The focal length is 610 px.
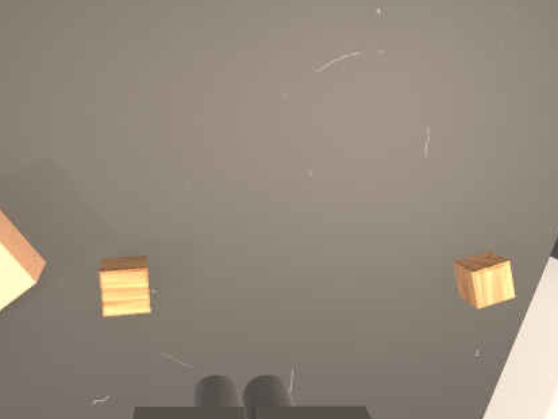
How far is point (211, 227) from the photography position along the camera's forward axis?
0.28 m

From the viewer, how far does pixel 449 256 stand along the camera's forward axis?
30.7cm

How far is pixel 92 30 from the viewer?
24.6 centimetres

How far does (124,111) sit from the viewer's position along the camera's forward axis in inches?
10.09

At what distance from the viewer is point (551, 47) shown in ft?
0.97

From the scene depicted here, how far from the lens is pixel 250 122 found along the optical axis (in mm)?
270

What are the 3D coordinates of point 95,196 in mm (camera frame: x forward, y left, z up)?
(261, 82, 6)

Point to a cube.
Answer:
(124, 285)

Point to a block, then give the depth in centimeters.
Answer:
(484, 279), 29.2 centimeters

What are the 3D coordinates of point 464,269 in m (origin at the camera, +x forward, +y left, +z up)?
(0.298, -0.086, -0.028)

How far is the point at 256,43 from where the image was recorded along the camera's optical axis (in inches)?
10.37

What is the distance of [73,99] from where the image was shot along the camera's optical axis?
0.821ft
